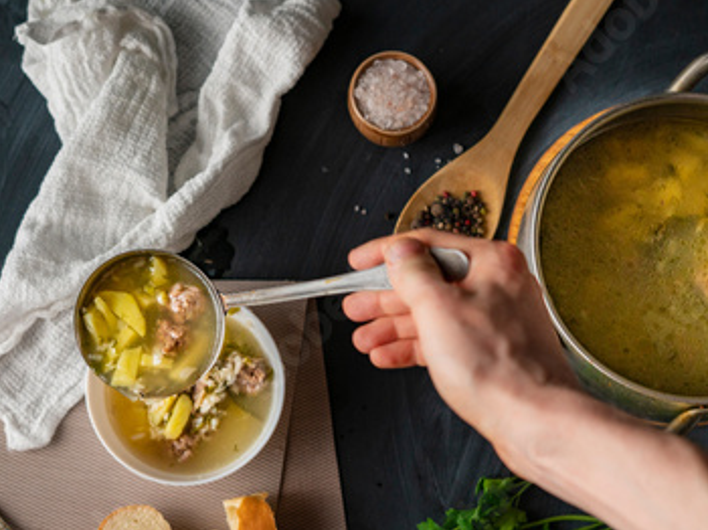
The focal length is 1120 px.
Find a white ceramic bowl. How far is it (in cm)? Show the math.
Pixel: (162, 472)
Edges: (106, 448), (284, 381)
Apparent size = √((284 - 106)² + (448 - 381)²) = 190 px
Physical size ≈ 14.5 cm
Depth = focal length × physical size / apparent size = 1120 × 14.5 / 190 = 85.5 cm
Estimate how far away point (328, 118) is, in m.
0.92
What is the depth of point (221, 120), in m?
0.89
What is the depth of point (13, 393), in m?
0.89
